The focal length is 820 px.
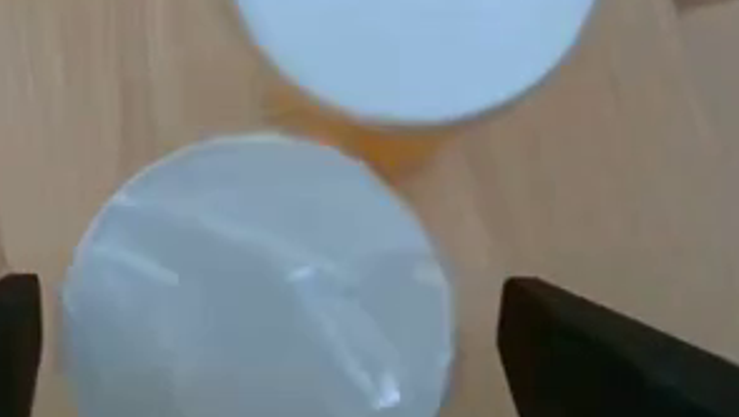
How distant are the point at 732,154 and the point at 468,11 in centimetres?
8.9

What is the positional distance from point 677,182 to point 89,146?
0.116 metres

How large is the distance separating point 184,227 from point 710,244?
11.4cm

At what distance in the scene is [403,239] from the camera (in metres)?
0.096

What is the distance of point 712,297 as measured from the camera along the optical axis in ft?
0.552

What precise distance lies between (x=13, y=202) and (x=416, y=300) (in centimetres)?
10.0

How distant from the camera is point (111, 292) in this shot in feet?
0.298

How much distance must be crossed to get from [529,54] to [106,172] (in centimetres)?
9.2

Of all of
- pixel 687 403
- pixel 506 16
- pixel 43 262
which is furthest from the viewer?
pixel 43 262

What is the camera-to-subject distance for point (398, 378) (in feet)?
0.304

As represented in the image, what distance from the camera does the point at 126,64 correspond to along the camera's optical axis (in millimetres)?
164

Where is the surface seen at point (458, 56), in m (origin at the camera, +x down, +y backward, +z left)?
(-0.019, -0.103, -0.010)

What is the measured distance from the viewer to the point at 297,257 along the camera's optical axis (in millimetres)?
92

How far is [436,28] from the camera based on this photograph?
10.4 cm

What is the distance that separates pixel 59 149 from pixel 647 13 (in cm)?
12.2

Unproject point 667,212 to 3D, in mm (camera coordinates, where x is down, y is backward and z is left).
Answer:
(0, -170, -55)

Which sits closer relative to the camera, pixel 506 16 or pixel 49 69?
pixel 506 16

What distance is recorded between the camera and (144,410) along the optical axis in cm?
9.0

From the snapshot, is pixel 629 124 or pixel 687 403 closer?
pixel 687 403

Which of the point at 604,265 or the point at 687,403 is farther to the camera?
the point at 604,265

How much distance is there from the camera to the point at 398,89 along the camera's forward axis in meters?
0.102

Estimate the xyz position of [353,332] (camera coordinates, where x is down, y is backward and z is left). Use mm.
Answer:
(14, -92, 2)

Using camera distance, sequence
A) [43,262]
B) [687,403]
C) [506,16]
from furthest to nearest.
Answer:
[43,262], [506,16], [687,403]
